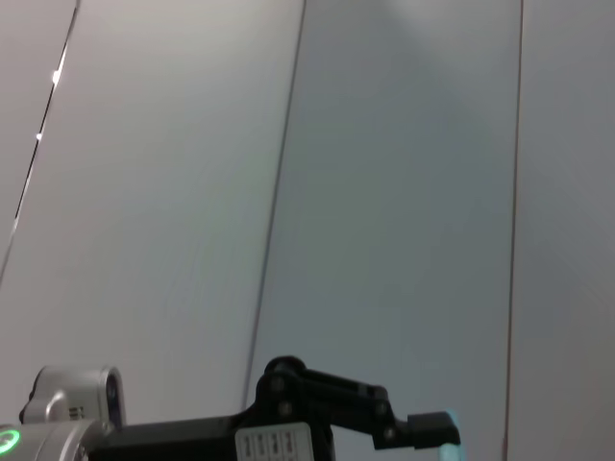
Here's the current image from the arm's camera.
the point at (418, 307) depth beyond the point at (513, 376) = 9.9 cm.
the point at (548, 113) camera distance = 63.5 cm.
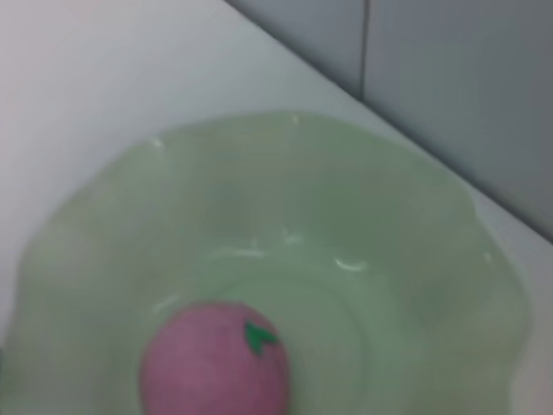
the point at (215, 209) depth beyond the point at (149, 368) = 7.1 cm.
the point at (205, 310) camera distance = 31.3 cm.
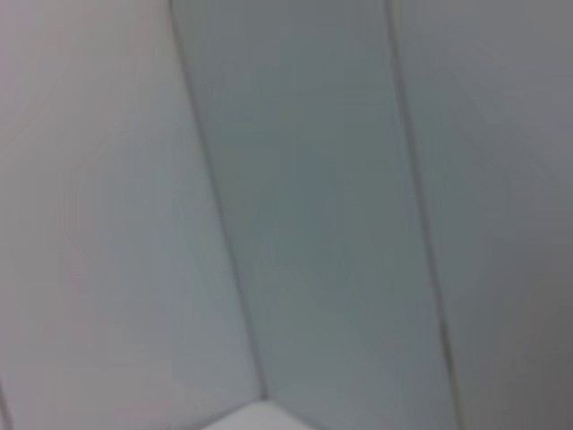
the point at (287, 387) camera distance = 79.7 cm.
